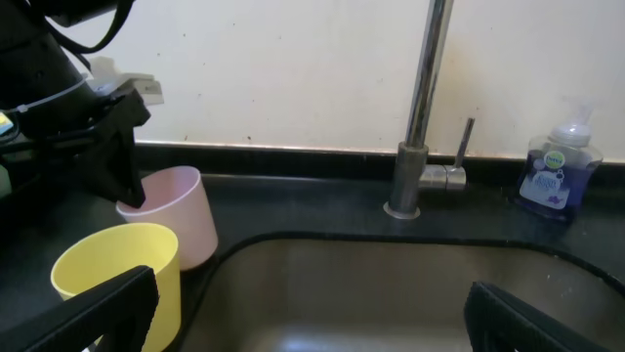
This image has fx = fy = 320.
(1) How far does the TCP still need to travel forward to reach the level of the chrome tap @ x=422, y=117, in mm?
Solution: 283 millimetres.
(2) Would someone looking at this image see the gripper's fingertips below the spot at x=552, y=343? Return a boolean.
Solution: False.
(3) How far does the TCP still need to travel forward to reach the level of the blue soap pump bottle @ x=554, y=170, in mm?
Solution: 300 millimetres.
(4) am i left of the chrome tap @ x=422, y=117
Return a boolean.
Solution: True
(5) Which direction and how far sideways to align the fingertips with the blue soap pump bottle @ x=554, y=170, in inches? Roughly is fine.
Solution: Right 12 inches.
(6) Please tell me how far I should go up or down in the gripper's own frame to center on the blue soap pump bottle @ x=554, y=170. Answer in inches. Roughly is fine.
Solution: Down 4 inches.
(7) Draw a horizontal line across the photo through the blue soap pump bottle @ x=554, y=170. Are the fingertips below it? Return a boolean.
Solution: True.
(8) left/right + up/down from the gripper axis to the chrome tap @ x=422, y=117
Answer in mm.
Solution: Right 122 millimetres, down 37 millimetres.
